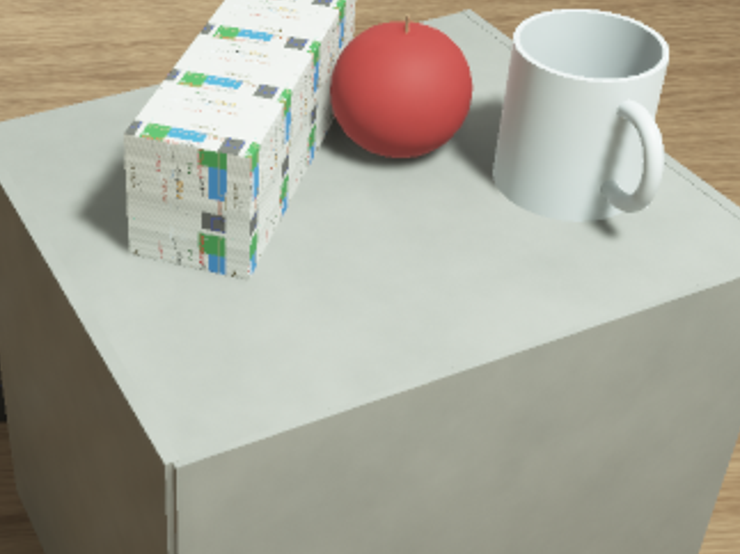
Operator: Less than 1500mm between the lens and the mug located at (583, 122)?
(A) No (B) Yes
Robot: B
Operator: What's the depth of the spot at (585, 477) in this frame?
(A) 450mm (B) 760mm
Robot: B
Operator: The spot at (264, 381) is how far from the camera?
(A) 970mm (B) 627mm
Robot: B
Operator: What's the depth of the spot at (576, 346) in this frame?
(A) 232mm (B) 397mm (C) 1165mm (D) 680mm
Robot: D
